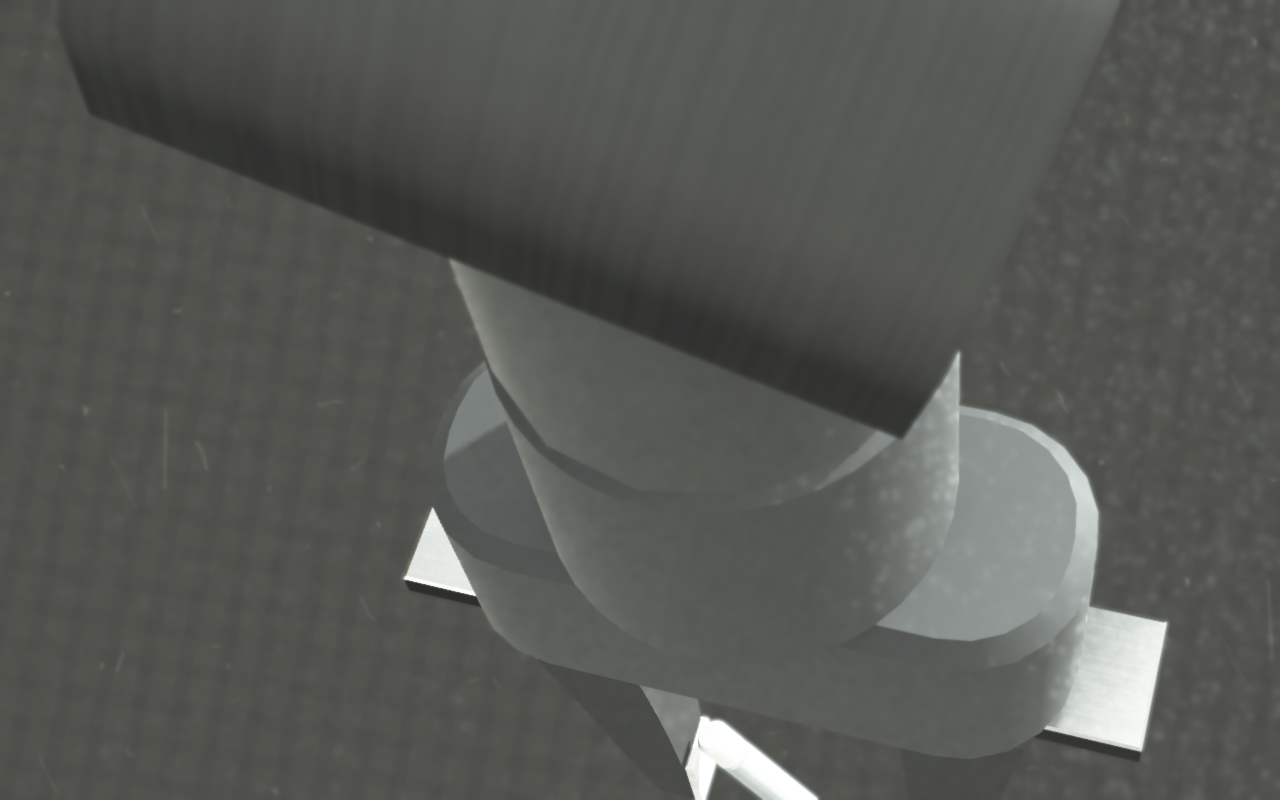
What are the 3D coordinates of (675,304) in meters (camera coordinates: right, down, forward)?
(0.003, -0.009, 0.190)

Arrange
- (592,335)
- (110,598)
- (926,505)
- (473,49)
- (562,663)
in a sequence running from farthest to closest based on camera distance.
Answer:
(110,598), (562,663), (926,505), (592,335), (473,49)

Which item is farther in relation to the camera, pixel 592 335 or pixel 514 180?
pixel 592 335

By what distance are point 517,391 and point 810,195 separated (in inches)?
3.41

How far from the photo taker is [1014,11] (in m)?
0.165

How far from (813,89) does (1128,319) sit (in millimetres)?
1163

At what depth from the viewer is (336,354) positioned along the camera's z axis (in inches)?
50.78

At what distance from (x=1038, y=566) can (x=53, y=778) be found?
1.069 meters

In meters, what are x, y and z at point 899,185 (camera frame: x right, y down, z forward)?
(0.022, -0.018, 0.170)

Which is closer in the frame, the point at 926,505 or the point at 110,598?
the point at 926,505

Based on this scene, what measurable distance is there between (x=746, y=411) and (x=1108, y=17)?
0.264 ft

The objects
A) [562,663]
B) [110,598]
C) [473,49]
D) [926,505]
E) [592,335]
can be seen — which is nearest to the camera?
[473,49]

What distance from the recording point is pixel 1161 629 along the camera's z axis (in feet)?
1.114

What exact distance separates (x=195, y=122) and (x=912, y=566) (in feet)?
0.447

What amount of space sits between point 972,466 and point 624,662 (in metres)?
0.068

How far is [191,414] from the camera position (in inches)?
50.60

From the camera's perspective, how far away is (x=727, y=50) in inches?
6.66

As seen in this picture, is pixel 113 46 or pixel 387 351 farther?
pixel 387 351

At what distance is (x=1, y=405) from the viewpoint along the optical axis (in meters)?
1.286

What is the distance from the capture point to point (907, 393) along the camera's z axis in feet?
0.619

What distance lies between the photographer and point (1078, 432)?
4.216 ft

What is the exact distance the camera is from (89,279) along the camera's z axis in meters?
1.295

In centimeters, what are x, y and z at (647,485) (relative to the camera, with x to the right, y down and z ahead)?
(0.1, 1.1, 25.1)
